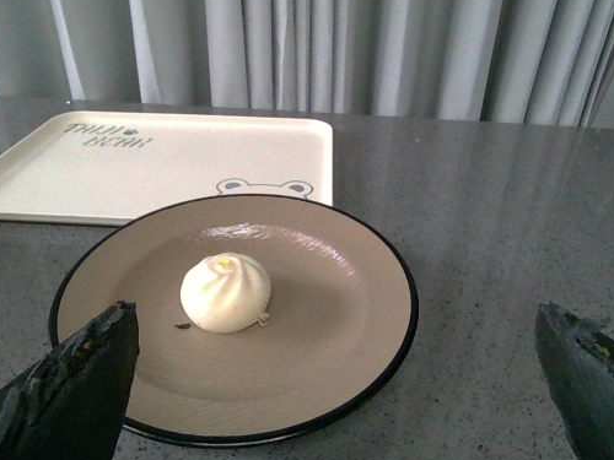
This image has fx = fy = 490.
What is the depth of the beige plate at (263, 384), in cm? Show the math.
Physical size ≈ 21.0 cm
Edges: (51, 334), (416, 306)
Size in pixels = √((416 − 51)² + (334 − 306)²) = 366 px
Distance from the camera = focal length × physical size / size in pixels = 490 × 21.0 / 366 = 28.1 cm
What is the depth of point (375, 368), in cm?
25.6
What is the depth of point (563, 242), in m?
0.439
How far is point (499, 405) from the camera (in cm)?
28.9
